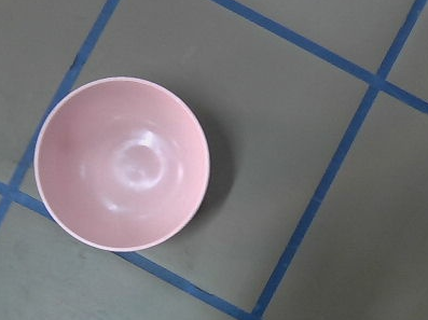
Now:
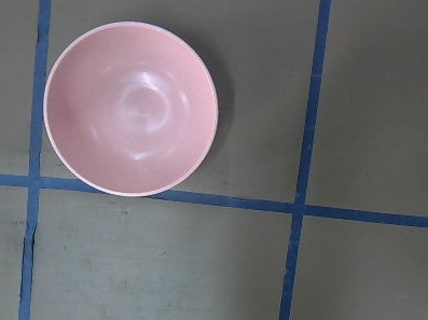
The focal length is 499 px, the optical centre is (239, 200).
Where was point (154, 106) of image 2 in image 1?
[150, 167]
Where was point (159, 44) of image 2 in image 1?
[175, 113]
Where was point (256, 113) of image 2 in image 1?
[245, 211]
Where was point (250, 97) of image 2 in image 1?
[246, 194]
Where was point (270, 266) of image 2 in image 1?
out of view
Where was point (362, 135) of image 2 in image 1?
[342, 272]
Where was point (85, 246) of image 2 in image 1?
[31, 274]
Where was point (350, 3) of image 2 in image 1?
[375, 143]
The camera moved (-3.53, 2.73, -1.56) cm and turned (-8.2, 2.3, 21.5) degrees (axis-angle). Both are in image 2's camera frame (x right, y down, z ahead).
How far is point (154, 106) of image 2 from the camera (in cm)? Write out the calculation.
Same point in image 1: (150, 167)
Lens distortion: small
Without the rotation = (150, 167) rotated by (8.2, -2.3, -21.5) degrees = (109, 135)
Shift in x = 109 - 154 = -45 px
Pixels from centre = 109 - 239 = -130 px
Depth = (focal length · move right - pixels from centre · move ahead) / shift = (499 · (-3.53) - (-130) · (-1.56)) / (-45) = (-1761.47 - 202.8) / (-45) = -1964.27 / (-45) = 43.7 cm
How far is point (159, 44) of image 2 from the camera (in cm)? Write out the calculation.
Same point in image 1: (175, 113)
Lens distortion: small
Without the rotation = (175, 113) rotated by (8.2, -2.3, -21.5) degrees = (110, 73)
Shift in x = 110 - 159 = -49 px
Pixels from centre = 110 - 239 = -129 px
Depth = (focal length · move right - pixels from centre · move ahead) / shift = (499 · (-3.53) - (-129) · (-1.56)) / (-49) = (-1761.47 - 201.24) / (-49) = -1962.71 / (-49) = 40.1 cm
